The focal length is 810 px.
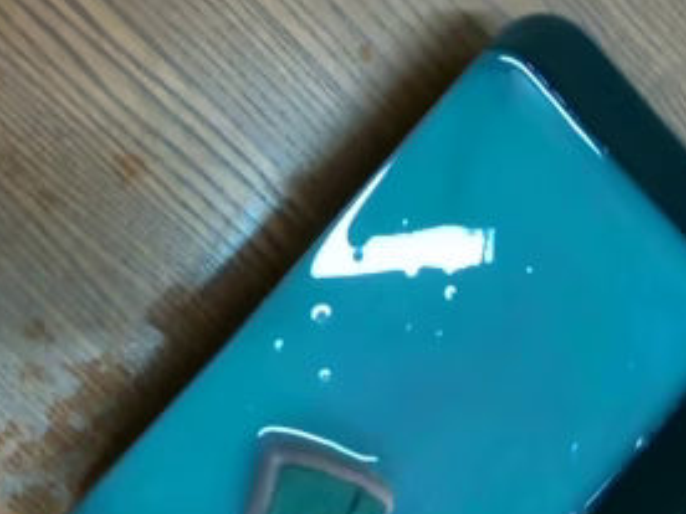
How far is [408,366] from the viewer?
323mm

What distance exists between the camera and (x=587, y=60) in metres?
0.299

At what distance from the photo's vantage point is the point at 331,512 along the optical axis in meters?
0.295

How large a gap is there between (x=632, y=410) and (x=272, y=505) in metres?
0.162

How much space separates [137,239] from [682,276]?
8.90 inches

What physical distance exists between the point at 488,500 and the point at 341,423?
0.073 m

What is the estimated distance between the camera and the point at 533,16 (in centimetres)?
30.2

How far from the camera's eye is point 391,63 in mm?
312

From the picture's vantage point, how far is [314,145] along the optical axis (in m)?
0.307

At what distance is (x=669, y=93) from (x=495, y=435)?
16.0 cm

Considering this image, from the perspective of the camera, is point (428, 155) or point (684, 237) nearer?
point (428, 155)

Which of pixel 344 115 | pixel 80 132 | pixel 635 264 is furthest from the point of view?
pixel 635 264

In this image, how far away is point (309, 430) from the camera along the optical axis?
1.034ft

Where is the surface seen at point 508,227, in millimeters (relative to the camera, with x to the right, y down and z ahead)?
(65, -12, 327)

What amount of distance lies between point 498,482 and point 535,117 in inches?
5.89

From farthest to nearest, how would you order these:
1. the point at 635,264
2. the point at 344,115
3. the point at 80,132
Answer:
the point at 635,264, the point at 344,115, the point at 80,132

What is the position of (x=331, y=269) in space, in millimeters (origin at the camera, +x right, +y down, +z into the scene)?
(-5, 5, 310)

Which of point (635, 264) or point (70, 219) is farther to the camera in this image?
point (635, 264)

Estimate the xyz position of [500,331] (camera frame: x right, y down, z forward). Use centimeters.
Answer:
(6.3, 3.0, 33.2)

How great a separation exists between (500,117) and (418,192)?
0.145ft

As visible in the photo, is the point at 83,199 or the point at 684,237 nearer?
the point at 83,199

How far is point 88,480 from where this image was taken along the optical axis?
299mm

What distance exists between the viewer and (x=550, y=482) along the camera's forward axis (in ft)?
1.136
